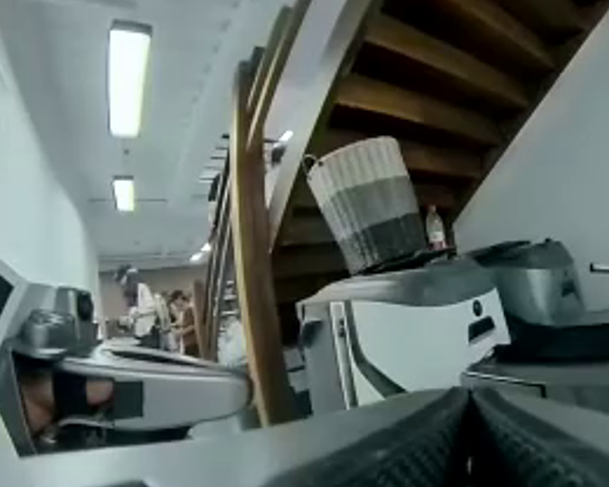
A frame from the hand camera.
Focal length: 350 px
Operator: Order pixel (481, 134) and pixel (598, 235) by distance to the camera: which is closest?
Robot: pixel (598, 235)
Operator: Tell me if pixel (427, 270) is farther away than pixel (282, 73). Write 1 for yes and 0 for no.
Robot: 0
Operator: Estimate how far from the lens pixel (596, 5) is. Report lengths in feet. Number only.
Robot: 3.9
